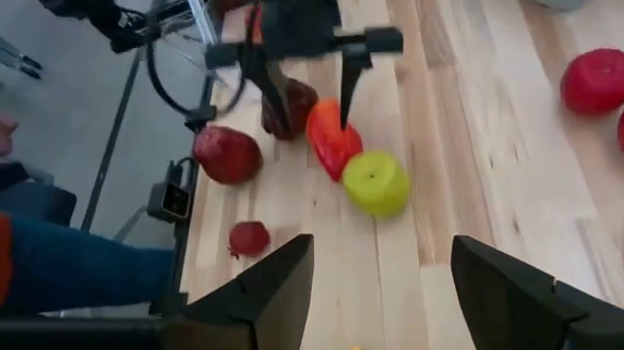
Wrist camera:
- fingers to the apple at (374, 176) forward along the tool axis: 9.9 inches
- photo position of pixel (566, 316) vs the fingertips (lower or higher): lower
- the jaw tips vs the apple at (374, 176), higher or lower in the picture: lower
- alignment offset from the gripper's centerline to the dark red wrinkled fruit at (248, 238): 5.1 inches to the left / 5.7 inches down
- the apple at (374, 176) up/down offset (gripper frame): 2.4 inches down
